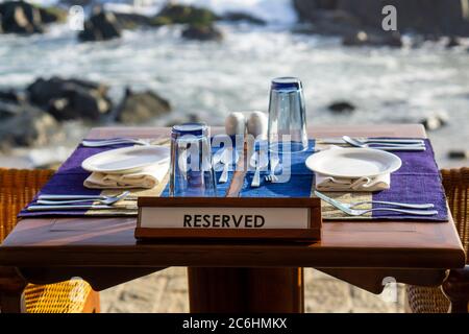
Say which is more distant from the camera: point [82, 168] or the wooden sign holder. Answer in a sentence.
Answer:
Between point [82, 168] and the wooden sign holder, the more distant from the lens is point [82, 168].
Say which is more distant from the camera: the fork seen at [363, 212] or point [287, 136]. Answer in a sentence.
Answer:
Between the fork seen at [363, 212] and point [287, 136], the more distant from the lens is point [287, 136].
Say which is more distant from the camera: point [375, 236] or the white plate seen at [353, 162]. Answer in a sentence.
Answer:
Between point [375, 236] and the white plate seen at [353, 162], the more distant from the lens is the white plate seen at [353, 162].
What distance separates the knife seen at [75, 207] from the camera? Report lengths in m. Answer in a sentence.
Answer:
The range from the camera to the knife seen at [75, 207] is 2.20 m.
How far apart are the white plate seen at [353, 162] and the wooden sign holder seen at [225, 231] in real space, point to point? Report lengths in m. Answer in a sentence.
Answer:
The real-world distance between the white plate seen at [353, 162] and the wooden sign holder seen at [225, 231] is approximately 0.42 m.
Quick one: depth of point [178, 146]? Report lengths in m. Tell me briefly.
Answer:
The camera sees point [178, 146] at a depth of 2.16 m.
